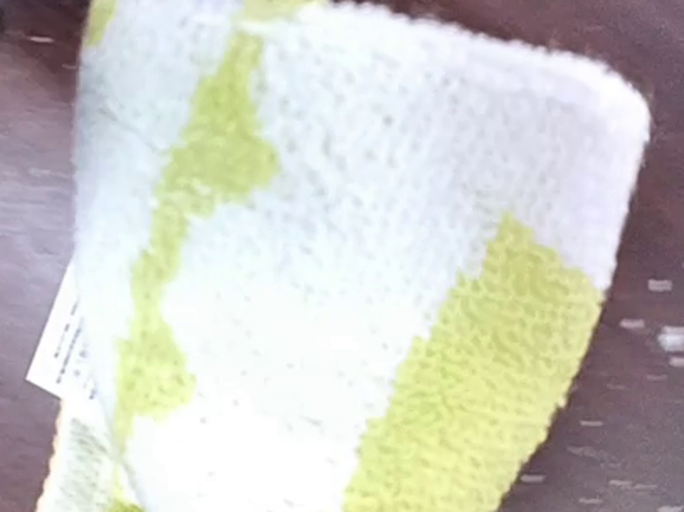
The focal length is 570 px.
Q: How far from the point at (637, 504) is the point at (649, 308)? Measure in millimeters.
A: My estimate is 48 mm.
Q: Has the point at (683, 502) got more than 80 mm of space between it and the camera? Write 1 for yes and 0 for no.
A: 1
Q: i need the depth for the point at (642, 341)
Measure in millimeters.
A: Close to 106 mm.
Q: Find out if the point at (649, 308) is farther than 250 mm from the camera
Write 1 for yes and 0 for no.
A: 0
